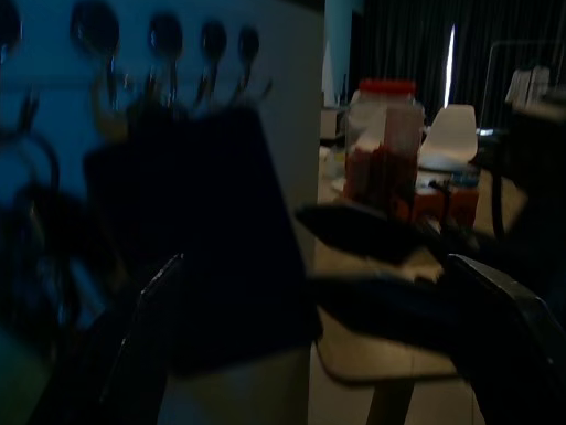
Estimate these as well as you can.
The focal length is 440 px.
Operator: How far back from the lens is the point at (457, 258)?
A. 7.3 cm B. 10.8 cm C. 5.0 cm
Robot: B
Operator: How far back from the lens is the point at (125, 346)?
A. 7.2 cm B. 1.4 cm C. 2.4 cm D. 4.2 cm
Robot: A
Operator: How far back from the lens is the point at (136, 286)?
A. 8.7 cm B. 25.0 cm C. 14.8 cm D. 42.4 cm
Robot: A
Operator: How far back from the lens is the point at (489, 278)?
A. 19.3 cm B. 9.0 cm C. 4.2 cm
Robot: B
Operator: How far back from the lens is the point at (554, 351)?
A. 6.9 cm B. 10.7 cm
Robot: A
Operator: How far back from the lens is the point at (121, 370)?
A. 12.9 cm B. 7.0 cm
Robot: B
